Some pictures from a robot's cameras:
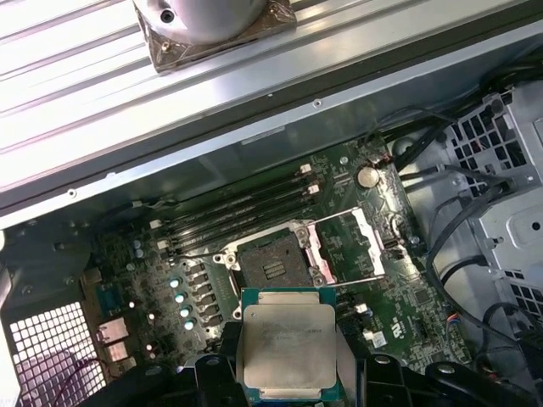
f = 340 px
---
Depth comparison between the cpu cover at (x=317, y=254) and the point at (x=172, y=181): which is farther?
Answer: the cpu cover at (x=317, y=254)
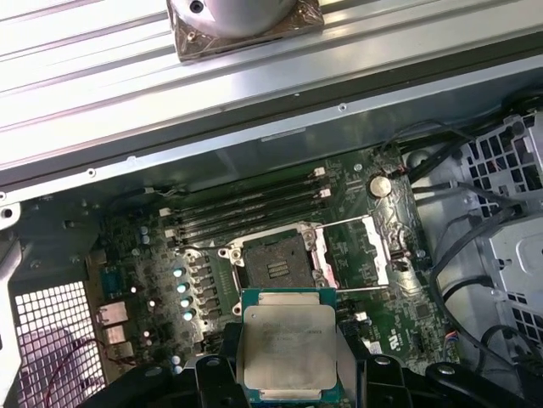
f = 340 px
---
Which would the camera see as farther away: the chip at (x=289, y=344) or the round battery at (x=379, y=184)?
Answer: the round battery
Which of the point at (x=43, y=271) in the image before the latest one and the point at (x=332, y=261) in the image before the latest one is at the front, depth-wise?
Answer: the point at (x=43, y=271) in the image before the latest one
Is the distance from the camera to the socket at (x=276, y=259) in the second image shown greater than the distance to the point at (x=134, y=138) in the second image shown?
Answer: yes
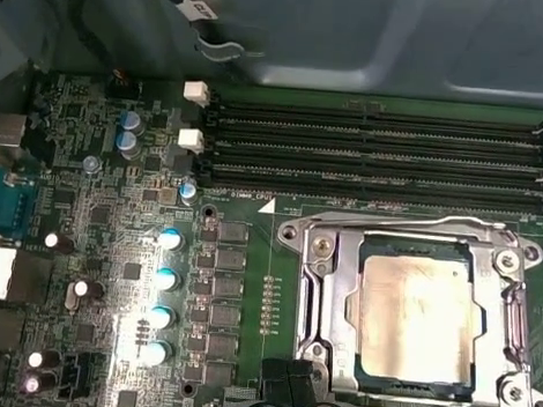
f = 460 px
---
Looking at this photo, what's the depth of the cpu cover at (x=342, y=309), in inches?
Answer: 6.5 inches
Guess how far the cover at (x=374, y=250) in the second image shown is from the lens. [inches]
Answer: 12.5 inches
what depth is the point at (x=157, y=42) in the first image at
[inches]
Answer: 13.9 inches
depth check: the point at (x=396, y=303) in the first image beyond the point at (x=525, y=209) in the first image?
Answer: yes
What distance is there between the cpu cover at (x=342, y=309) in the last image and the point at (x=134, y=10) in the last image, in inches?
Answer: 5.0 inches
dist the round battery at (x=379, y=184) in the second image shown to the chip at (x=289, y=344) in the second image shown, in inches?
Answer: 8.1 inches
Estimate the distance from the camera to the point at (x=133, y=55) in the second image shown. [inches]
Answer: 14.2 inches
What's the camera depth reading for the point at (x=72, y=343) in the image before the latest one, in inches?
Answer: 9.9 inches
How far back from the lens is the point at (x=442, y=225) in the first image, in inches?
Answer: 13.1 inches
